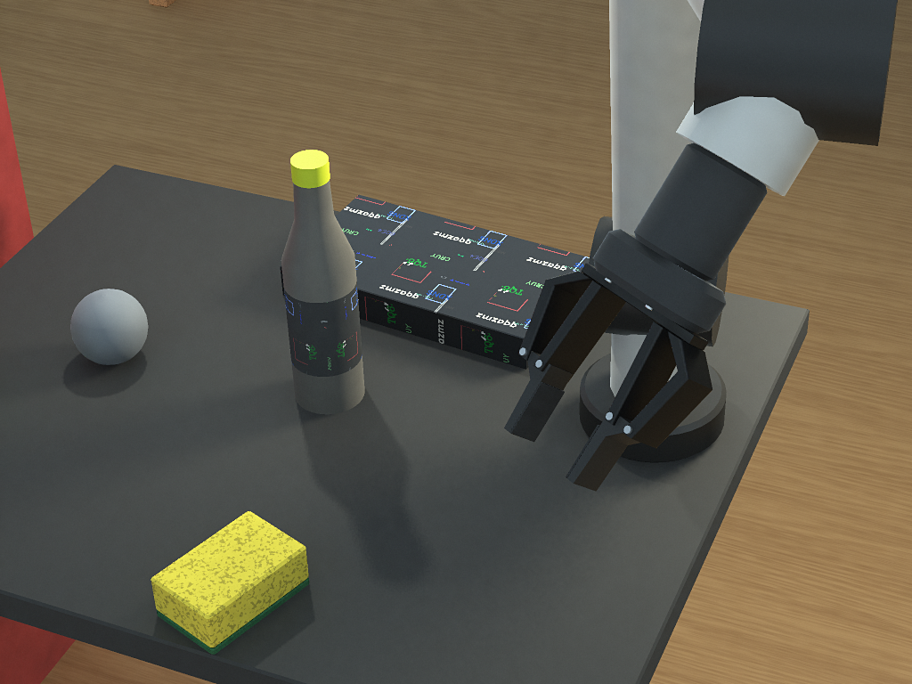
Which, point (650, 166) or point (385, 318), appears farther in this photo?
point (385, 318)

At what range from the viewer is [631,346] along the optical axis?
142.6cm

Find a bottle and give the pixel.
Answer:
[321,295]

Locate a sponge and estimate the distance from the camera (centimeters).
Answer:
(231, 582), 130.6 centimeters

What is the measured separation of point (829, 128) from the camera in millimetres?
966

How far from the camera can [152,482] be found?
1.457 m

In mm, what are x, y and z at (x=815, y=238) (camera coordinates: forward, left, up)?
(2965, -591, 171)

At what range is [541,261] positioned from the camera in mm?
1639

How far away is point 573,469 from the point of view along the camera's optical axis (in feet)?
3.272

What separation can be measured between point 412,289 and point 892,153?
178.5 cm

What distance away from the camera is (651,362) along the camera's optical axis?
0.986m

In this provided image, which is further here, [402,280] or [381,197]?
[381,197]

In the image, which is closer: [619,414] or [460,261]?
[619,414]

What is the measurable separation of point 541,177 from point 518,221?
0.479ft

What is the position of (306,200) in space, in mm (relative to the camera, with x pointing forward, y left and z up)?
(1414, 117, 111)

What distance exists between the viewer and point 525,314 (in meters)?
1.573

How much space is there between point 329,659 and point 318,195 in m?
0.363

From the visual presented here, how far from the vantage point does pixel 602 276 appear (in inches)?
40.34

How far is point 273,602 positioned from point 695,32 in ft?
1.677
